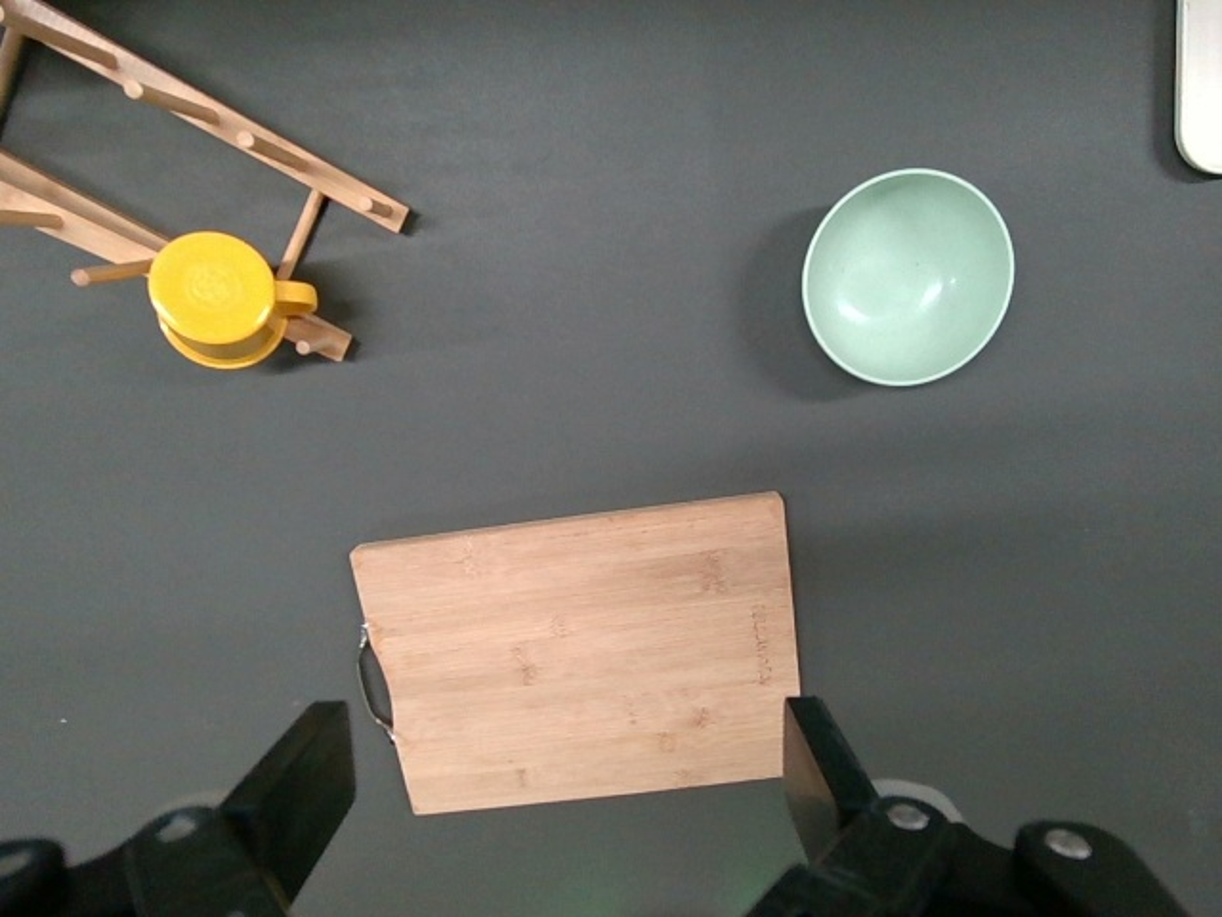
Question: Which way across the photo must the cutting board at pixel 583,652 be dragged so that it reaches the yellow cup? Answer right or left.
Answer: Left.

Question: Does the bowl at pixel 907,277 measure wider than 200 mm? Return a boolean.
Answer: False

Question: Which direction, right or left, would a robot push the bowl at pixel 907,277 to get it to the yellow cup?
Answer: Left.

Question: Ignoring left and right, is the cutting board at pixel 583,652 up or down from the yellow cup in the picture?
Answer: Down.

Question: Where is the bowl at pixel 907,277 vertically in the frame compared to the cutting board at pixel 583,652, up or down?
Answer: Up.

